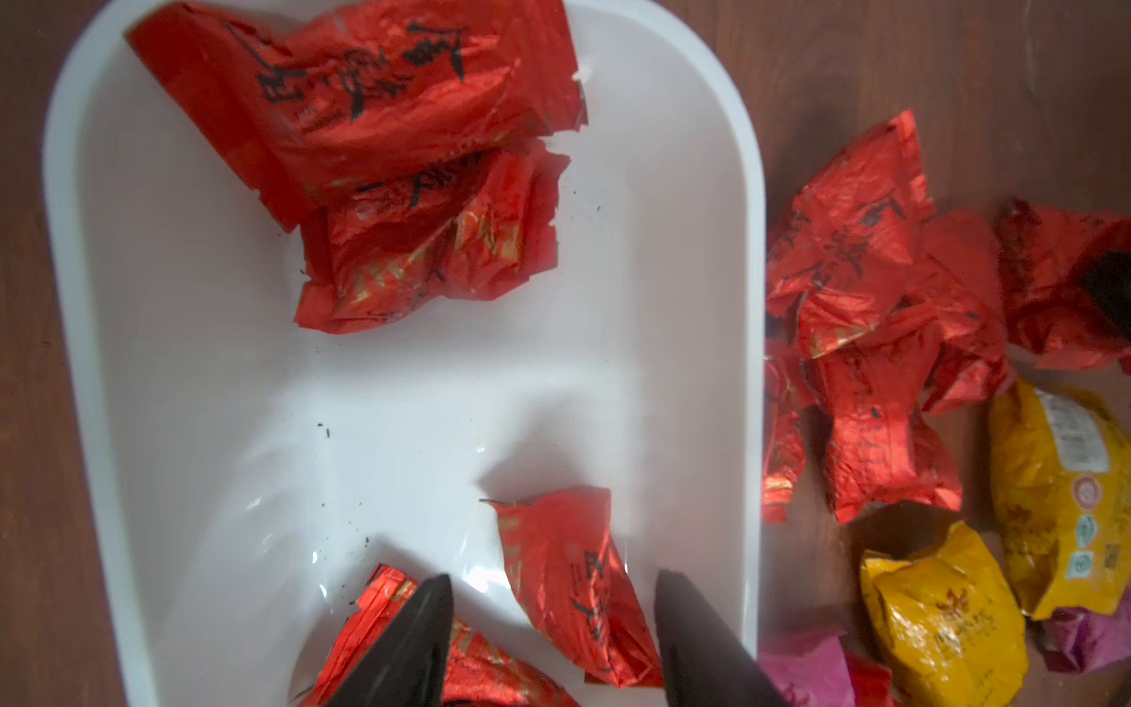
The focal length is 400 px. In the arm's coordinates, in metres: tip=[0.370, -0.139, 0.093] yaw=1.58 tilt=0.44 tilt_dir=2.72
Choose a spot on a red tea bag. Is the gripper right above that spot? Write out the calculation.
Red tea bag: at (406, 84)
Going straight down, the gripper lands at: (526, 468)
Error right in the picture: about -0.035 m
Error up in the picture: about 0.116 m
Picture right, in the arm's axes = (cos(yaw), sin(yaw)) = (cos(1.58), sin(1.58)) = (-0.009, 1.000)
Picture up, in the arm's axes = (-sin(yaw), cos(yaw)) = (-1.000, -0.009)
Move = error right * picture right + error up * picture up = -0.035 * (-0.009, 1.000) + 0.116 * (-1.000, -0.009) = (-0.116, -0.036) m
Target = tip + move = (0.370, -0.139) + (-0.116, -0.036) = (0.254, -0.175) m
Distance to move = sqrt((-0.116)^2 + (-0.036)^2) = 0.121 m
Lined up (within 0.02 m)? 0.121 >= 0.02, so no
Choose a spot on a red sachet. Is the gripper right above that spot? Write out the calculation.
Red sachet: at (567, 575)
Going straight down, the gripper lands at: (526, 468)
Error right in the picture: about 0.011 m
Error up in the picture: about -0.027 m
Picture right, in the arm's axes = (cos(yaw), sin(yaw)) = (cos(1.58), sin(1.58)) = (-0.009, 1.000)
Picture up, in the arm's axes = (-sin(yaw), cos(yaw)) = (-1.000, -0.009)
Move = error right * picture right + error up * picture up = 0.011 * (-0.009, 1.000) + (-0.027) * (-1.000, -0.009) = (0.027, 0.011) m
Target = tip + move = (0.370, -0.139) + (0.027, 0.011) = (0.397, -0.128) m
Distance to move = sqrt(0.027^2 + 0.011^2) = 0.029 m
Lined up (within 0.02 m)? 0.029 >= 0.02, so no
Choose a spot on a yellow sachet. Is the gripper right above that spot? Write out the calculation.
Yellow sachet: at (948, 622)
Going straight down, the gripper lands at: (526, 468)
Error right in the picture: about 0.193 m
Error up in the picture: about -0.073 m
Picture right, in the arm's axes = (cos(yaw), sin(yaw)) = (cos(1.58), sin(1.58)) = (-0.009, 1.000)
Picture up, in the arm's axes = (-sin(yaw), cos(yaw)) = (-1.000, -0.009)
Move = error right * picture right + error up * picture up = 0.193 * (-0.009, 1.000) + (-0.073) * (-1.000, -0.009) = (0.071, 0.194) m
Target = tip + move = (0.370, -0.139) + (0.071, 0.194) = (0.441, 0.055) m
Distance to move = sqrt(0.071^2 + 0.194^2) = 0.207 m
Lined up (within 0.02 m)? 0.207 >= 0.02, so no
